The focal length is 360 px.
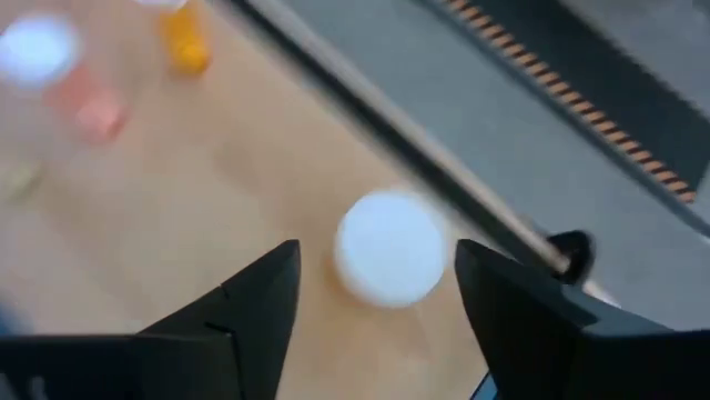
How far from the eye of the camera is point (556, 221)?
1.333m

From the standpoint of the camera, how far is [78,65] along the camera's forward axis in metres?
0.212

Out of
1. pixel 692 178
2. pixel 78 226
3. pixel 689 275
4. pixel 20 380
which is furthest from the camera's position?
pixel 692 178

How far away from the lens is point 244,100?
223 mm

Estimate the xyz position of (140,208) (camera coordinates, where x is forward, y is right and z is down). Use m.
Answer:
(0.195, -0.115, 0.005)

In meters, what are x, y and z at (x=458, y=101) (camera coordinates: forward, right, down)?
(1.412, 0.412, -0.382)

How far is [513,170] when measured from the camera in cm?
136.3

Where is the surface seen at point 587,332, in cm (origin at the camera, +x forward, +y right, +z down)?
(5.9, 3.9, 2.2)

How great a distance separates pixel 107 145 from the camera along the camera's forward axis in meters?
0.201

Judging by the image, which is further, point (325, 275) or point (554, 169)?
point (554, 169)

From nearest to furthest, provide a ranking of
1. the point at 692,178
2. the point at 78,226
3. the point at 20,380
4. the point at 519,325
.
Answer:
the point at 20,380 → the point at 519,325 → the point at 78,226 → the point at 692,178

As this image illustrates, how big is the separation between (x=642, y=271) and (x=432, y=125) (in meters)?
0.955

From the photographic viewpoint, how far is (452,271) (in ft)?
0.697

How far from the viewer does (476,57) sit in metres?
1.492

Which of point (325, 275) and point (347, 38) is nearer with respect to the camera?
point (325, 275)

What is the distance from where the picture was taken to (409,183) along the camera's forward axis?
225 mm

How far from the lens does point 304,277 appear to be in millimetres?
198

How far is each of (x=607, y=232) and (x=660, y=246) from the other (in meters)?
0.230

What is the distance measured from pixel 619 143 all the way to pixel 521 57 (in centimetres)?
54.0

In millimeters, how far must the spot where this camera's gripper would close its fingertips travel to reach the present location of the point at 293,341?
105

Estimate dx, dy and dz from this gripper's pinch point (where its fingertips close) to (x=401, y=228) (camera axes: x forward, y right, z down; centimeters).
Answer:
(3.5, 0.8, -0.7)

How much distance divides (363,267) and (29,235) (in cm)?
17.4

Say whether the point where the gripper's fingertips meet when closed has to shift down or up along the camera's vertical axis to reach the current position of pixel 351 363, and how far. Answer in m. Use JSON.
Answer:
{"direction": "down", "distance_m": 0.068}

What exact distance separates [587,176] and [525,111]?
0.350 meters

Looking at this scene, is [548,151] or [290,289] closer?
[290,289]

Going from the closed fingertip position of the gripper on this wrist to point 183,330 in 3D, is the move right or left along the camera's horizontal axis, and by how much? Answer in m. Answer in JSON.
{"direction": "left", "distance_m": 0.038}

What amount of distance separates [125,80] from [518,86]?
5.124 feet
